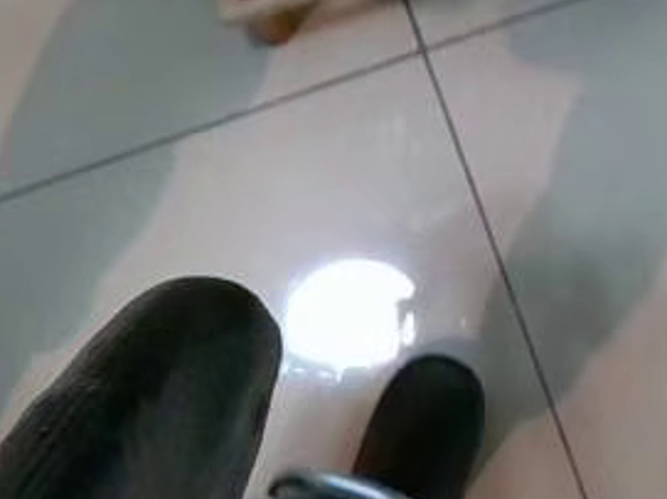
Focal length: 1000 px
Operator: So how far away from us is pixel (591,315) in this picture, in cm?
Robot: Approximately 60.6 cm.
Operator: Estimate depth: pixel (279,183). [cm]
Robot: Approximately 63.7 cm.
Operator: Check whether the distance from the camera to pixel (193,421) exceeds 5 cm. (Y/N)
Robot: Y.
